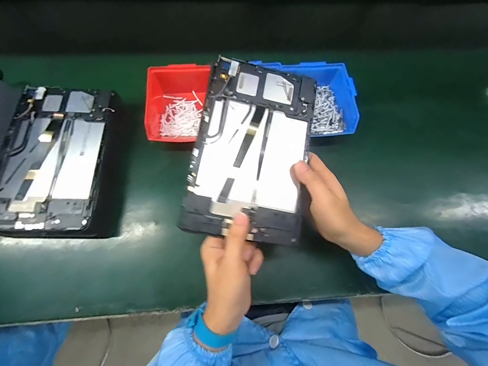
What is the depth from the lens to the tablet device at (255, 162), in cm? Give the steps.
Opposite edges: (257, 65), (223, 235)
Actual span across the line of sight ≈ 23.2 cm
Span in pixels = √((257 - 223)² + (235 - 65)²) = 173 px
Focal length ≈ 220 px
Depth = focal length × actual span / span in pixels = 220 × 23.2 / 173 = 29.5 cm
